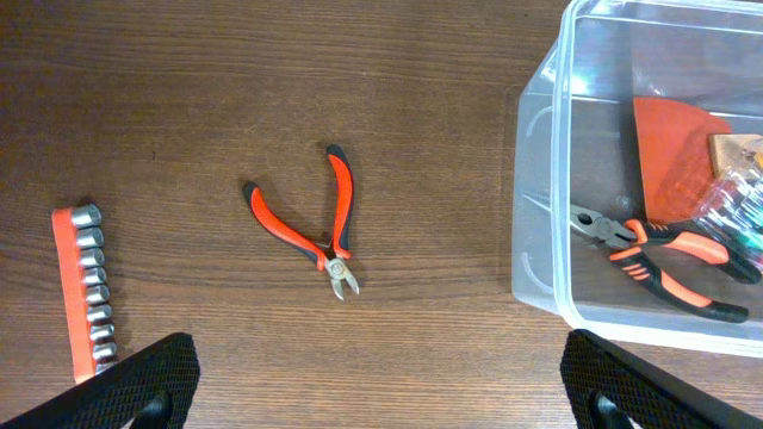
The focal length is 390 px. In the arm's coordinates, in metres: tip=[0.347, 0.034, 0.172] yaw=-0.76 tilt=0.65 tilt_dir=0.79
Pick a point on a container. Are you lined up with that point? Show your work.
Container: pixel (674, 49)
Spot straight below the gripper: (378, 312)
Offset right in the picture ≈ 0.185 m
Offset up in the picture ≈ 0.166 m
Picture right, in the arm's axes = (cos(yaw), sin(yaw)) = (cos(-0.76), sin(-0.76)) = (0.725, -0.689)
Picture up, in the arm's axes = (-sin(yaw), cos(yaw)) = (0.689, 0.725)
Move = offset right × picture right + offset up × picture up = 0.185 × (0.725, -0.689) + 0.166 × (0.689, 0.725) = (0.248, -0.007) m
New position = tip + move = (0.347, 0.034) + (0.248, -0.007) = (0.595, 0.027) m
Distance to move = √(0.248² + (-0.007)²) = 0.248 m
Lined up (within 0.02 m)? 0.248 ≥ 0.02, so no
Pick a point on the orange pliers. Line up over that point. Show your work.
Orange pliers: pixel (329, 262)
Spot straight below the gripper: (378, 312)
Offset right in the picture ≈ -0.034 m
Offset up in the picture ≈ 0.034 m
Picture right, in the arm's axes = (cos(yaw), sin(yaw)) = (cos(-0.76), sin(-0.76)) = (0.725, -0.689)
Picture up, in the arm's axes = (-sin(yaw), cos(yaw)) = (0.689, 0.725)
Move = offset right × picture right + offset up × picture up = -0.034 × (0.725, -0.689) + 0.034 × (0.689, 0.725) = (-0.001, 0.048) m
New position = tip + move = (0.347, 0.034) + (-0.001, 0.048) = (0.346, 0.082) m
Distance to move = √((-0.001)² + 0.048²) = 0.048 m
Lined up already (within 0.02 m)? 0.048 ≥ 0.02, so no
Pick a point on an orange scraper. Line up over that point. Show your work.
Orange scraper: pixel (676, 126)
Spot straight below the gripper: (378, 312)
Offset right in the picture ≈ 0.233 m
Offset up in the picture ≈ 0.143 m
Picture right, in the arm's axes = (cos(yaw), sin(yaw)) = (cos(-0.76), sin(-0.76)) = (0.725, -0.689)
Picture up, in the arm's axes = (-sin(yaw), cos(yaw)) = (0.689, 0.725)
Move = offset right × picture right + offset up × picture up = 0.233 × (0.725, -0.689) + 0.143 × (0.689, 0.725) = (0.267, -0.057) m
New position = tip + move = (0.347, 0.034) + (0.267, -0.057) = (0.614, -0.023) m
Distance to move = √(0.267² + (-0.057)²) = 0.273 m
Lined up already (within 0.02 m)? 0.273 ≥ 0.02, so no
